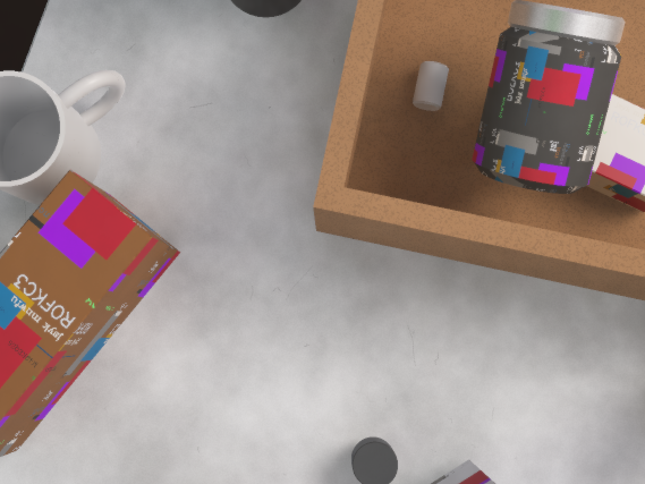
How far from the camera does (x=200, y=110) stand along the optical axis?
631mm

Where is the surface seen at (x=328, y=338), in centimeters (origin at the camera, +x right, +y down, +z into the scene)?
(0.4, 6.3, 61.7)

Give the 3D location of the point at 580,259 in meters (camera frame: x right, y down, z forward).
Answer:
(0.135, 0.009, 0.500)

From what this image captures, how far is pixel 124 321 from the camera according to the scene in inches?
24.35

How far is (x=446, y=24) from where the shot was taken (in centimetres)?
63.3

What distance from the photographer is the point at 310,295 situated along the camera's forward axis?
2.032 feet

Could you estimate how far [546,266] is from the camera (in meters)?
0.548

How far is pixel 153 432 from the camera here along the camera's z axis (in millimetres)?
612

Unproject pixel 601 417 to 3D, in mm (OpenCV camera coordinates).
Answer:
(178, 112, 611)

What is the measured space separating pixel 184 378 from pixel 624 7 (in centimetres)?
37.8

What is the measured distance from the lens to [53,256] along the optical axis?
521 mm

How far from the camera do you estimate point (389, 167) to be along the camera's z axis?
624 mm

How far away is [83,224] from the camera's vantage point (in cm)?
52.2
